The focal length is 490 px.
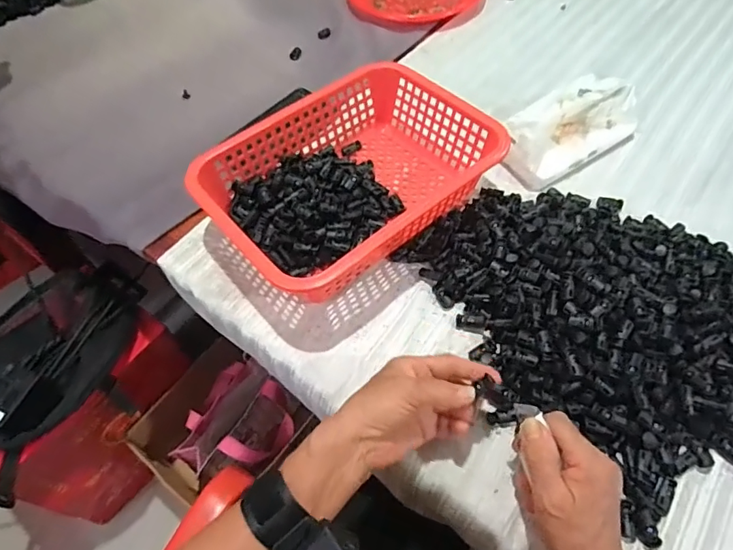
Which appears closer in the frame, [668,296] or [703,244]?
[668,296]

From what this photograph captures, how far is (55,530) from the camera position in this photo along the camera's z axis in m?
0.821

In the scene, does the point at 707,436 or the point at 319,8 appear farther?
the point at 319,8

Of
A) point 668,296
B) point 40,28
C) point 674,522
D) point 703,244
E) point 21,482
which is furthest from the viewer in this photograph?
point 40,28

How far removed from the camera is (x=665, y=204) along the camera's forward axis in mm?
550

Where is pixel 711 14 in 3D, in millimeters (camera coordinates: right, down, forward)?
(528, -399, 757)

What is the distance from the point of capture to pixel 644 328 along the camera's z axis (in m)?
0.423

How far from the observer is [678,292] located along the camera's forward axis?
1.457 ft

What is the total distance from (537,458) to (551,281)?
0.179 meters

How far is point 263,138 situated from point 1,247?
49.1 centimetres

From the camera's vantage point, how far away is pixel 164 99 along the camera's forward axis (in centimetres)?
67.7

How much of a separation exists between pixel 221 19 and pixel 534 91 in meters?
0.492

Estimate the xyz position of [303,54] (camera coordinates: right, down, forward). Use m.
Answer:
(-0.094, -0.330, 0.740)

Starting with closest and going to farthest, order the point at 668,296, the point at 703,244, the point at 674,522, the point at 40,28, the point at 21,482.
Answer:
1. the point at 674,522
2. the point at 668,296
3. the point at 703,244
4. the point at 21,482
5. the point at 40,28

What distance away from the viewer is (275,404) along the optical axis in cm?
79.3

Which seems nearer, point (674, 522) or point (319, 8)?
point (674, 522)

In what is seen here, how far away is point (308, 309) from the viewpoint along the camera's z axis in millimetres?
502

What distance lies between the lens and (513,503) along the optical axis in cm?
39.5

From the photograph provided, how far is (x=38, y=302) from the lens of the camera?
2.431 feet

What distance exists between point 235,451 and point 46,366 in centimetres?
28.9

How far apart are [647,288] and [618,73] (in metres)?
0.393

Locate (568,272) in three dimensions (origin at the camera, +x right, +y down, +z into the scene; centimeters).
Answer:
(18.6, -0.2, 45.5)

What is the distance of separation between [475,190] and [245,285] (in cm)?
27.9
